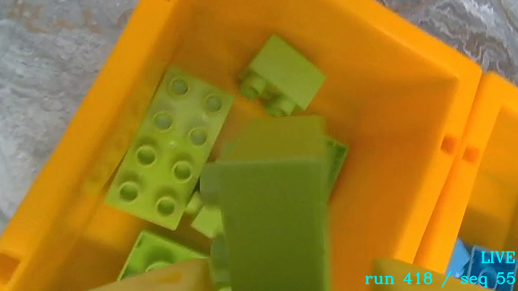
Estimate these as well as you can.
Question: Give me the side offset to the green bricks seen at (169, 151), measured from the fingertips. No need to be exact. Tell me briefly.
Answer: Something like 2 inches to the left.

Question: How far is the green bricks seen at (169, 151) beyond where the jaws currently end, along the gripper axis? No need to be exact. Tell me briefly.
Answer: Approx. 3 inches.

